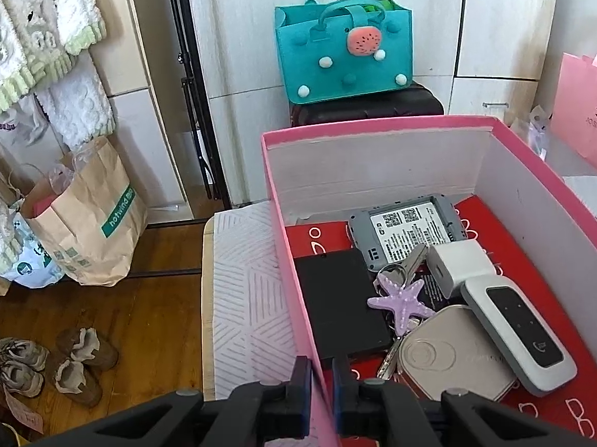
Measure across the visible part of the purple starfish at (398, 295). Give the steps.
Real size ≈ 4.4 cm
Opposite edges: (378, 274), (418, 316)
Size in pixels = sqrt((418 - 378)^2 + (316 - 274)^2) = 58 px
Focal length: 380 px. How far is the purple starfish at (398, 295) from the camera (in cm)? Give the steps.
Distance from the camera = focal length * real size / size in pixels = 380 * 4.4 / 58 = 28.8 cm
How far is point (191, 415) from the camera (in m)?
0.08
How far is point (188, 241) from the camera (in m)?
1.27
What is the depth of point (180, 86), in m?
1.09
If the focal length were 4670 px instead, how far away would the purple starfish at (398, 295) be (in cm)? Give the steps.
Distance from the camera = focal length * real size / size in pixels = 4670 * 4.4 / 58 = 354.3 cm
